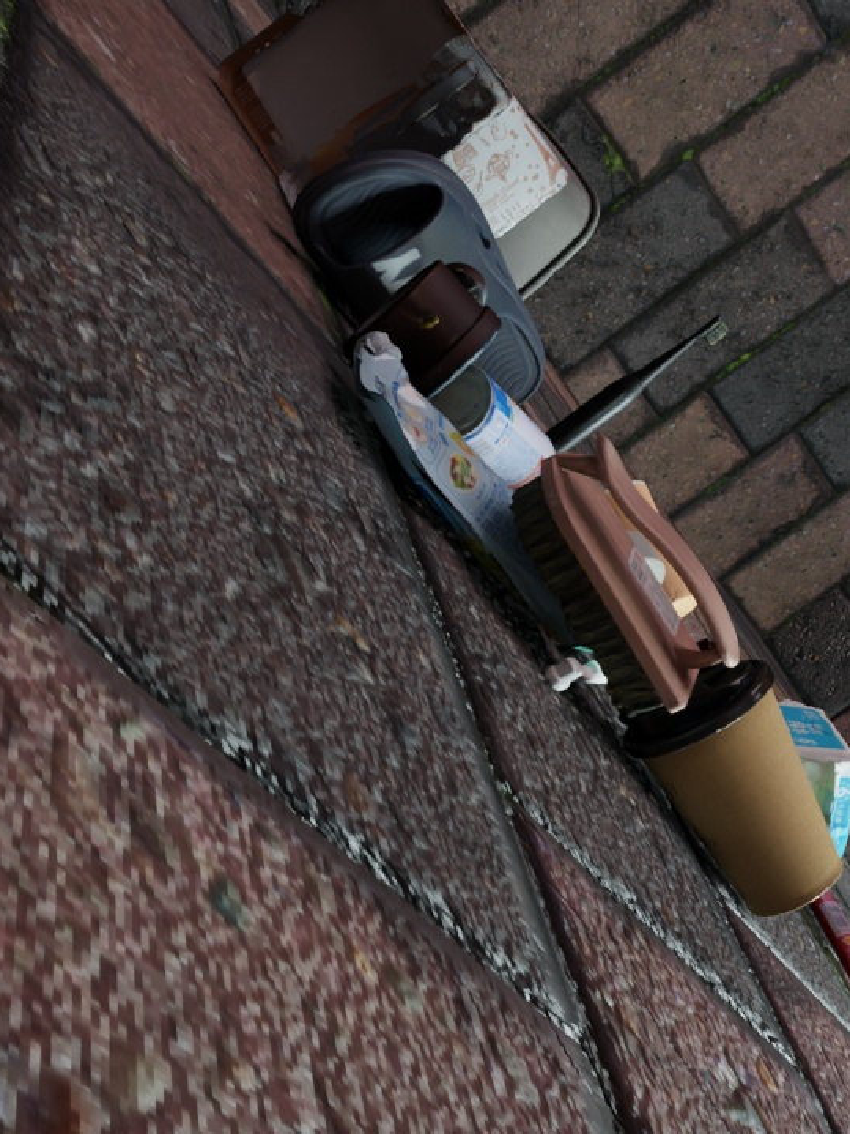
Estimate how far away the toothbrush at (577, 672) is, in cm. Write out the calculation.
Opposite edges: (545, 676), (601, 667)
Real size parallel to the image plane ≈ 3.2 cm
Apparent size = √((601 - 545)² + (676 - 667)²) = 57 px
Focal length ≈ 1440 px
Distance from the camera = focal length × real size / apparent size = 1440 × 3.2 / 57 = 80.8 cm
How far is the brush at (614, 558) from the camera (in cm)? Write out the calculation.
Opposite edges: (541, 462), (694, 687)
Real size parallel to the image plane ≈ 14.2 cm
Apparent size = √((694 - 541)² + (687 - 462)²) = 272 px
Distance from the camera = focal length × real size / apparent size = 1440 × 14.2 / 272 = 75.2 cm
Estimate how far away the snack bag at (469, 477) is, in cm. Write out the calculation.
Opposite edges: (354, 352), (565, 617)
Real size parallel to the image plane ≈ 18.1 cm
Apparent size = √((565 - 354)² + (617 - 352)²) = 339 px
Distance from the camera = focal length × real size / apparent size = 1440 × 18.1 / 339 = 76.9 cm
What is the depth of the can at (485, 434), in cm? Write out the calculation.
Opposite edges: (448, 383), (538, 475)
Real size parallel to the image plane ≈ 8.6 cm
Apparent size = √((538 - 448)² + (475 - 383)²) = 129 px
Distance from the camera = focal length × real size / apparent size = 1440 × 8.6 / 129 = 96.0 cm
